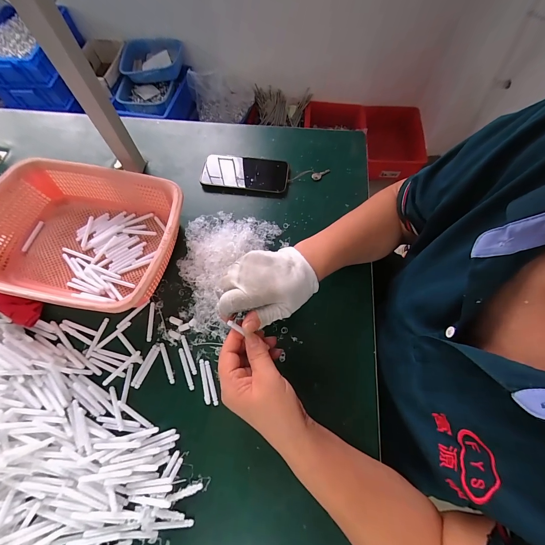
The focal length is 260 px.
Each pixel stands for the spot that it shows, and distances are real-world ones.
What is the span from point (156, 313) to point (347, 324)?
0.359 meters

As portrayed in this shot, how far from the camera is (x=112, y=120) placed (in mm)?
406

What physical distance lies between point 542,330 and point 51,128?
2.665ft

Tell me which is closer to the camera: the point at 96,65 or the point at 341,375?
the point at 341,375

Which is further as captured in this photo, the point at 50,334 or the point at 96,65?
the point at 96,65

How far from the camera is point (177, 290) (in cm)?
41.2

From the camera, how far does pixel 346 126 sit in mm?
1533

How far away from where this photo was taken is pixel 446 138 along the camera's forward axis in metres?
1.204

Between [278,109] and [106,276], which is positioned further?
[278,109]

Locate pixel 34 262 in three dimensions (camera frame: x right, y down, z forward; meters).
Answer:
(-0.382, -0.016, 0.420)

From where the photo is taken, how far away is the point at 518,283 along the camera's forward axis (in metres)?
0.200

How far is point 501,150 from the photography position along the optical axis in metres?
0.230

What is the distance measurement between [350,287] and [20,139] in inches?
29.00

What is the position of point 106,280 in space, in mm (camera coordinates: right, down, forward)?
(-260, 12, 409)

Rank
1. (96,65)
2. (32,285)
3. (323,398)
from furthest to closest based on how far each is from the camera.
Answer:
1. (96,65)
2. (323,398)
3. (32,285)

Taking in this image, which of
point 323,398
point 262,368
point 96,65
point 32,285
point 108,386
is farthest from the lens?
point 96,65

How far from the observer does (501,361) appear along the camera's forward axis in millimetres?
187

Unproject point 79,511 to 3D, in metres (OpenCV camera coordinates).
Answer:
(-0.220, 0.271, 0.297)

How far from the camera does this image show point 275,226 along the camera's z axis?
451mm

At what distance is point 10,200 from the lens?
1.355 feet

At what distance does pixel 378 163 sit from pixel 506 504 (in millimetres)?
1348

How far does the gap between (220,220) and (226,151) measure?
0.528ft

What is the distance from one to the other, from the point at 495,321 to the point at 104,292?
1.575 ft
